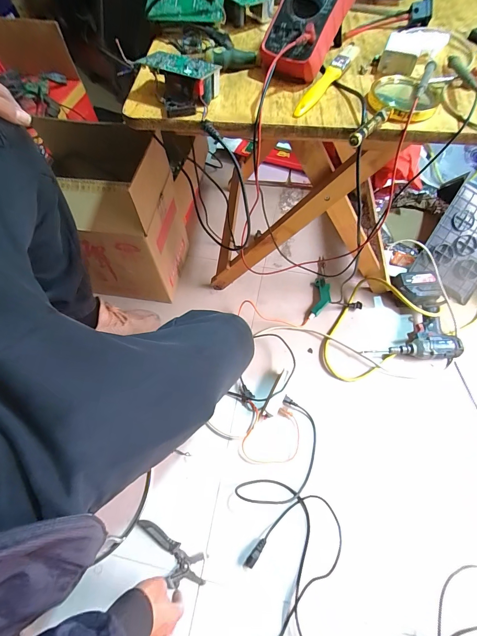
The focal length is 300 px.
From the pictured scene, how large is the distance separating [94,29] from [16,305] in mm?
1362

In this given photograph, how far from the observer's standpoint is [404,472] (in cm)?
69.7

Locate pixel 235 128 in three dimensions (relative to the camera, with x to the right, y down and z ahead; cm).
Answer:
(-0.4, -25.1, 39.8)

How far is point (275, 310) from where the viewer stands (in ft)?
2.88

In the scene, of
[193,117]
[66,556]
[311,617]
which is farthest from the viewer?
[311,617]

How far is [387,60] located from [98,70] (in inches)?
54.17

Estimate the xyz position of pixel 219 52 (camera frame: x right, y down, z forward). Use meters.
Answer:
(-0.028, -0.389, 0.438)

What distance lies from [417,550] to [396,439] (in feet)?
0.71

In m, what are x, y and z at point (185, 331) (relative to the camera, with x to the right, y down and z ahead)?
(-0.082, 0.021, 0.468)

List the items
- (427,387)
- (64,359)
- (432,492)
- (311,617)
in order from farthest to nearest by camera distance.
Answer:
(427,387) > (432,492) > (311,617) > (64,359)

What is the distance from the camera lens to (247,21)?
0.50 metres

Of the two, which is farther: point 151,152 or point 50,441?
point 151,152

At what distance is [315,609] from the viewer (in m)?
0.57

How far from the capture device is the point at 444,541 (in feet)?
2.06

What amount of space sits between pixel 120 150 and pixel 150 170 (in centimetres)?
13.7

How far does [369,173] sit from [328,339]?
42.7 cm

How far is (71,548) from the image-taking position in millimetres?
290

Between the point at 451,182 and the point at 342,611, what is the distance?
1.15 meters

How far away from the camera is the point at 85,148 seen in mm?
710

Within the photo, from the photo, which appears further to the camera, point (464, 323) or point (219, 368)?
point (464, 323)

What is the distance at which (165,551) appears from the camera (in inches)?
24.44

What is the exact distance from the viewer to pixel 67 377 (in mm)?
340

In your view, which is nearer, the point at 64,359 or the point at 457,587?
the point at 64,359
